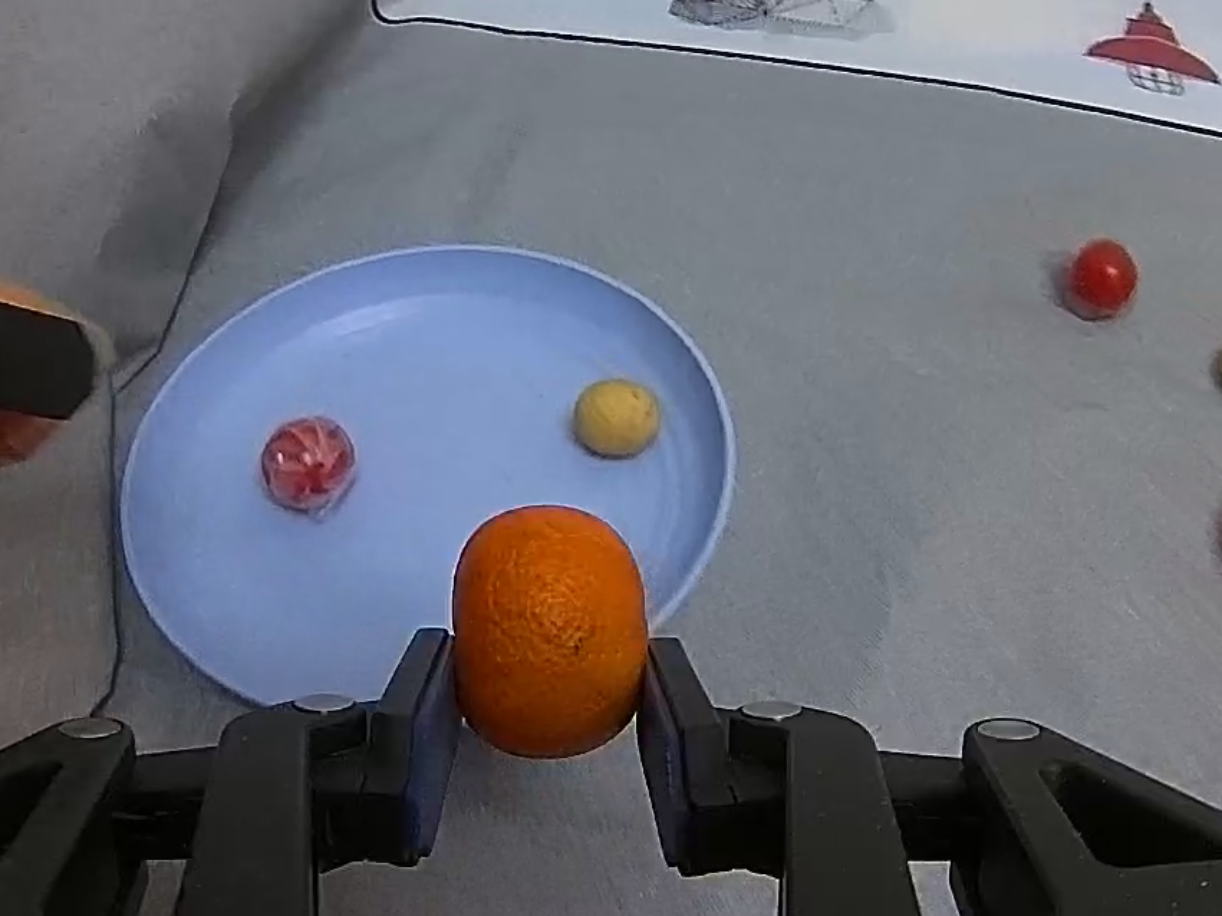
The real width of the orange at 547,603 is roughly 24 millimeters.
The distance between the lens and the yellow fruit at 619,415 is 352 millimeters.
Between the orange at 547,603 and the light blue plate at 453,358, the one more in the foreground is the orange.
